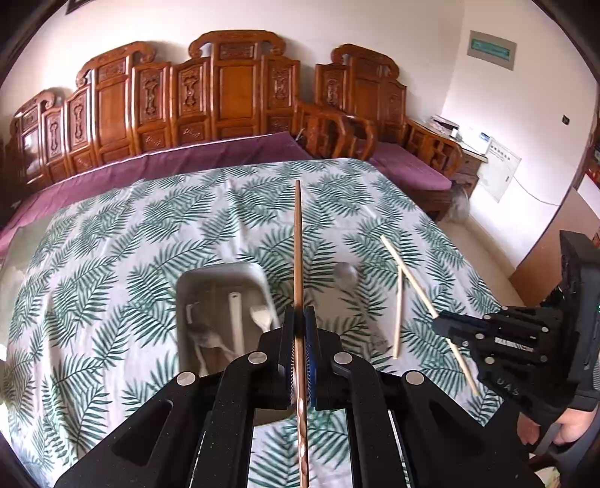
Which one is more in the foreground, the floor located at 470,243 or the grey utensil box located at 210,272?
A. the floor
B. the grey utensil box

B

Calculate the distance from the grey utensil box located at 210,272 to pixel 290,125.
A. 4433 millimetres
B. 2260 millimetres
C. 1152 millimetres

C

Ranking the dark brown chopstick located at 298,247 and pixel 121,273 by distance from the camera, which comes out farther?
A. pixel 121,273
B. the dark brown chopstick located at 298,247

A

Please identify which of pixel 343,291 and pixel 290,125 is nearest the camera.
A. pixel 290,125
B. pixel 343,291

B

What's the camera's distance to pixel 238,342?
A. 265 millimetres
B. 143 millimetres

A

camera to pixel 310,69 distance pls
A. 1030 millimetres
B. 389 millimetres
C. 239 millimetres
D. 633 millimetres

A

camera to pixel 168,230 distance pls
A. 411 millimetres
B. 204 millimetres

A

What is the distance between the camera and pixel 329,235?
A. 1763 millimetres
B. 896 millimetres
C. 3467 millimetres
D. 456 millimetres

D

